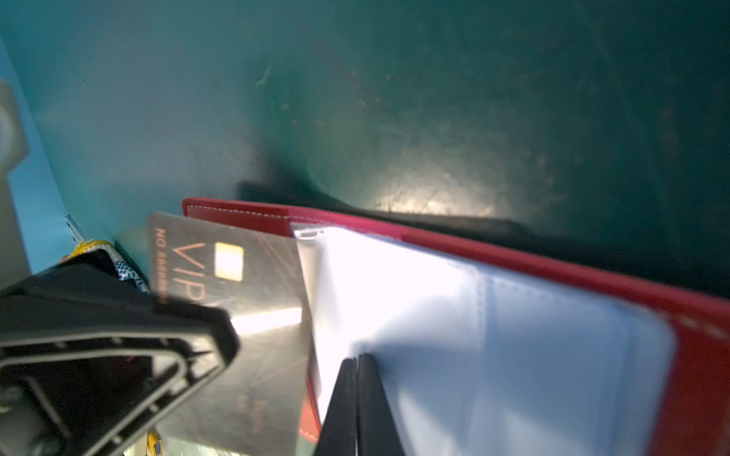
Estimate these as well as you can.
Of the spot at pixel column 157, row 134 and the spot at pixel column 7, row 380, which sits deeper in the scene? The spot at pixel column 157, row 134.
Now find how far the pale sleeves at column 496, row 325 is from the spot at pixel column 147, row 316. 9.8 cm.
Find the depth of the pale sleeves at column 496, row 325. 6.5 cm.
